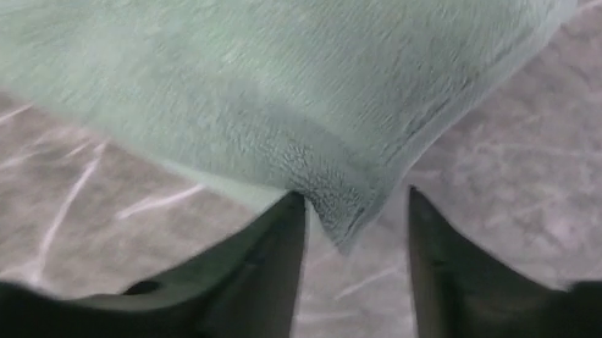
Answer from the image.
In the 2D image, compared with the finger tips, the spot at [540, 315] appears lower.
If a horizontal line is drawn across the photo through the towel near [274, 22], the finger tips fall below it.
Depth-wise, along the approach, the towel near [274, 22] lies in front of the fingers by 29 millimetres.
